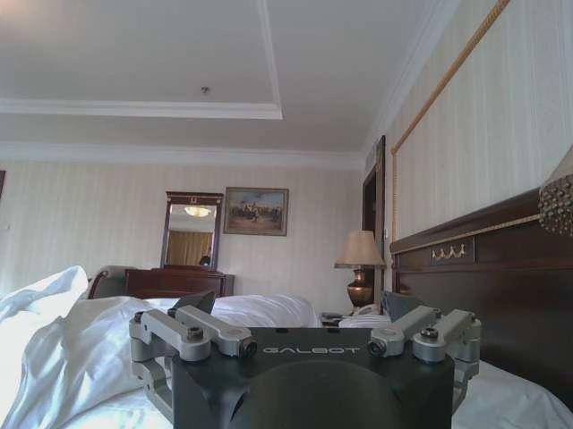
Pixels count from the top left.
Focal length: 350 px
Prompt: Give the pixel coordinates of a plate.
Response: I can't find the plate in this picture.

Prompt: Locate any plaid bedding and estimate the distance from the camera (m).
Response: I don't see any plaid bedding in this image.

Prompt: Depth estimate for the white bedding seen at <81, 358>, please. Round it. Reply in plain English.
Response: Approximately 0.9 meters.

